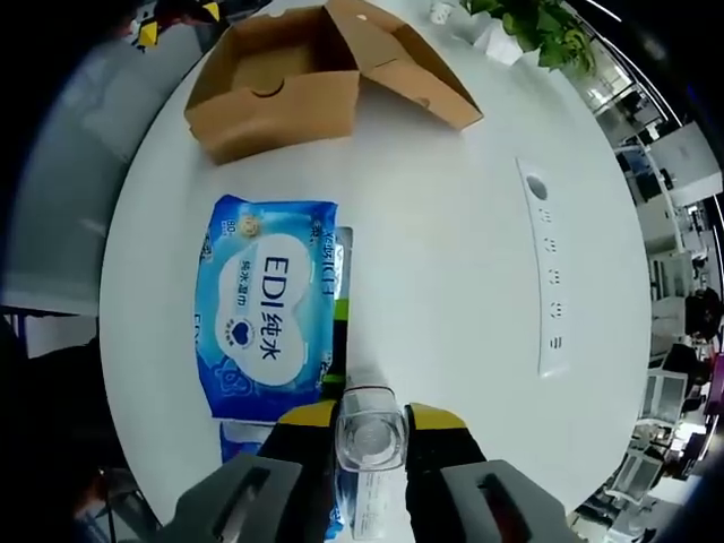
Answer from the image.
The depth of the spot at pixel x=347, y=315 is 20 cm.
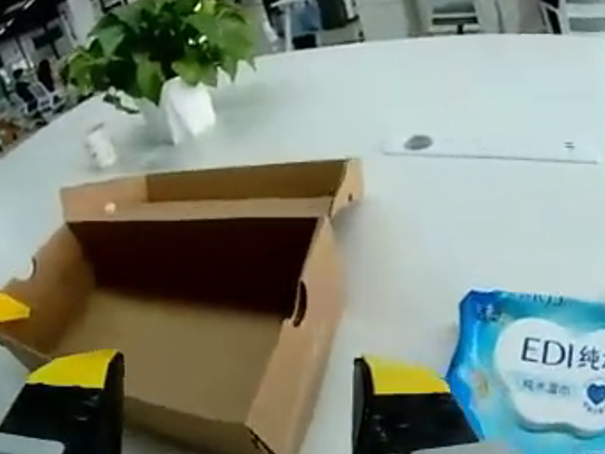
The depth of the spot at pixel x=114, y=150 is 78 cm.
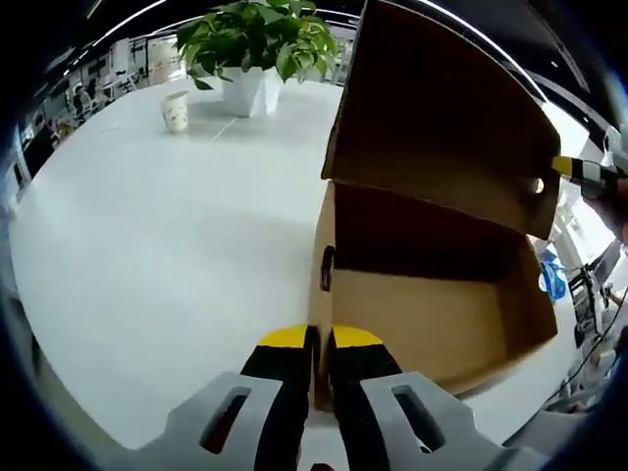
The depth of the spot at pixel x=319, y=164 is 33 cm.
